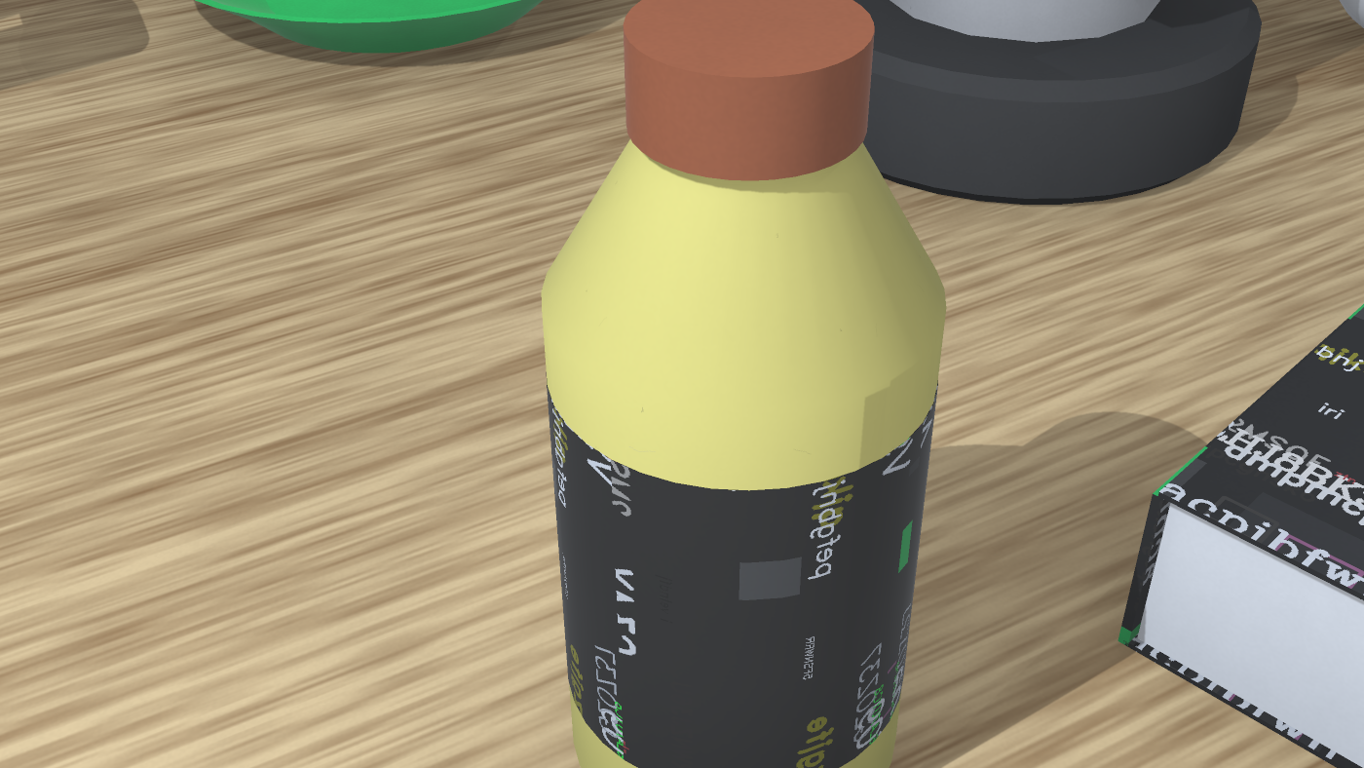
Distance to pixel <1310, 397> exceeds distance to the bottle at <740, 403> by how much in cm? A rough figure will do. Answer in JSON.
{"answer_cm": 9}
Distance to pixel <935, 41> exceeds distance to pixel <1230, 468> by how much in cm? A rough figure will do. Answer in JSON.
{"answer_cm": 14}
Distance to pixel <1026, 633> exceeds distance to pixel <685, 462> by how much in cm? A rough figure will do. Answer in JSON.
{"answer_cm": 8}
